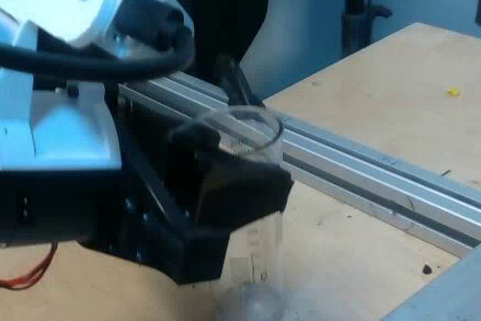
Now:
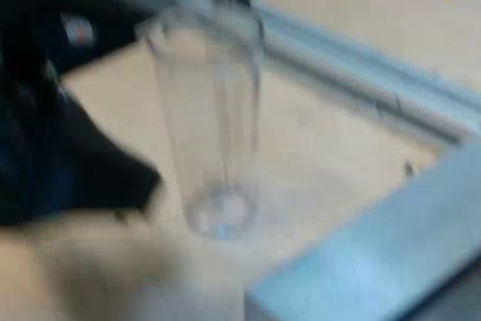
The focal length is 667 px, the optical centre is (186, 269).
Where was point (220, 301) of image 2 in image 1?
out of view
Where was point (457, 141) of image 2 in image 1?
[475, 244]
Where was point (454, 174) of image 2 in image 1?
[473, 281]
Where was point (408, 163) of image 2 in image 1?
[426, 263]
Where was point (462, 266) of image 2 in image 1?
out of view
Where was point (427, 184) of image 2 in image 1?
[448, 291]
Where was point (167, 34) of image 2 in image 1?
hidden
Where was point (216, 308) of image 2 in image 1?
out of view
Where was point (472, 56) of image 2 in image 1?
out of view
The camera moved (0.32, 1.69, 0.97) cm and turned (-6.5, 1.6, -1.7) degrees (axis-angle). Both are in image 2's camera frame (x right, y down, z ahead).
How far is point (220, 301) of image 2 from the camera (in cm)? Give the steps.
Same point in image 1: out of view, so can't triangulate
Depth ≈ 33.9 cm
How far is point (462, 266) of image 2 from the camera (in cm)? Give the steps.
Same point in image 1: out of view, so can't triangulate
Depth ≈ 27.8 cm
